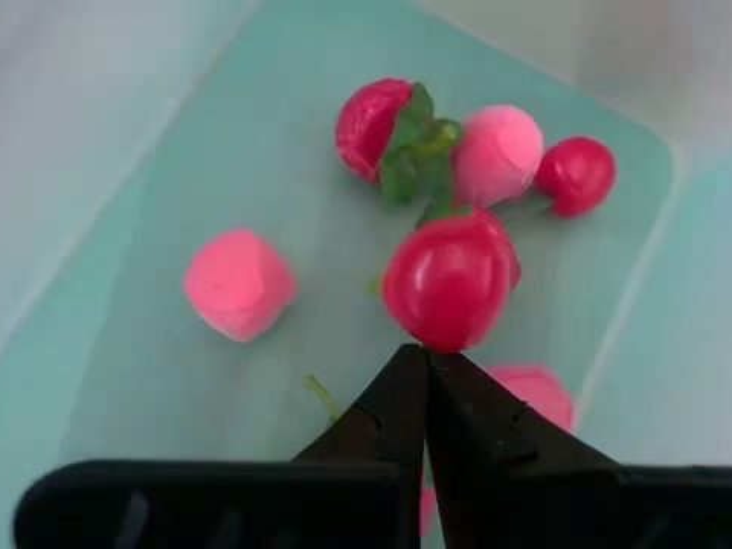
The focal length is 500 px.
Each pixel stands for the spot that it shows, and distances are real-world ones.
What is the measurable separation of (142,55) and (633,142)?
7.23 inches

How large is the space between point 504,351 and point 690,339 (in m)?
0.066

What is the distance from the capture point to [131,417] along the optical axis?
153 mm

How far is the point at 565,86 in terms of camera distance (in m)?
0.186

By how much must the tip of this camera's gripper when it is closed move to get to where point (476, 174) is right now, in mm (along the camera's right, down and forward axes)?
(21, -51, 41)

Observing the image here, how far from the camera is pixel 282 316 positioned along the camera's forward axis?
0.162 meters

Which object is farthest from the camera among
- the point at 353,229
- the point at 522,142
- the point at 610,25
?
the point at 610,25

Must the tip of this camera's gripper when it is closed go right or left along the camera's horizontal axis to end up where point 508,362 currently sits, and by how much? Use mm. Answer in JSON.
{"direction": "right", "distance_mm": 34}

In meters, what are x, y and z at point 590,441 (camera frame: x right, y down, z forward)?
(0.073, 0.054, 0.157)

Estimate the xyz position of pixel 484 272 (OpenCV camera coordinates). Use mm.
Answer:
(24, 0, 98)

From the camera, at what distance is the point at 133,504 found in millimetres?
34

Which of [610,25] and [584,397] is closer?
[584,397]

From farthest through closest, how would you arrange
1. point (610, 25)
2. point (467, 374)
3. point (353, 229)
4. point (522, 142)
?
point (610, 25) > point (353, 229) > point (522, 142) > point (467, 374)

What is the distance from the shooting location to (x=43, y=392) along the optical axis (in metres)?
0.153

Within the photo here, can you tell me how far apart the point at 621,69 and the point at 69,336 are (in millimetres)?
219

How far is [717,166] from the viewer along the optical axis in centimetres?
18.1

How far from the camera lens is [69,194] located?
168 mm

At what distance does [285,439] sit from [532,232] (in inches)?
4.25

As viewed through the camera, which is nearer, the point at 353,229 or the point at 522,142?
the point at 522,142

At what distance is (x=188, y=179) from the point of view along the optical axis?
171mm

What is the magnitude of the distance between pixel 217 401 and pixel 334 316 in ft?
0.148

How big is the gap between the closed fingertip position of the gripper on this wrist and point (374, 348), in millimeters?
53

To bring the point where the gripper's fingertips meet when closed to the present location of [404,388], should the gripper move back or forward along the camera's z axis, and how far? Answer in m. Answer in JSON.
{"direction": "back", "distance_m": 0.030}

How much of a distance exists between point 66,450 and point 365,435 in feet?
0.423

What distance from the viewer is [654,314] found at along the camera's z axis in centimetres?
16.7

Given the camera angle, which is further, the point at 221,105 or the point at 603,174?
the point at 221,105

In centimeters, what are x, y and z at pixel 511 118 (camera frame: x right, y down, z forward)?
(4.5, -4.8, 15.0)
